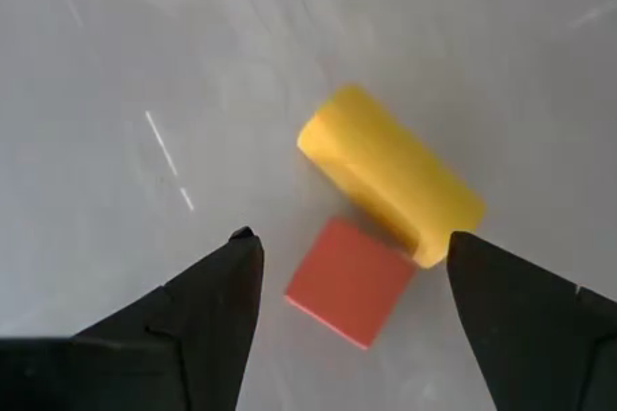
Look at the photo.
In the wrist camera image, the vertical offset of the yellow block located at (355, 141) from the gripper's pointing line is 2.1 cm up.
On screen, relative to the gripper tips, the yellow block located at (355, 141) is higher.
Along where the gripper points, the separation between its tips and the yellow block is 2.4 cm.
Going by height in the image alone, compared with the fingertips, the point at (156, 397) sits lower.
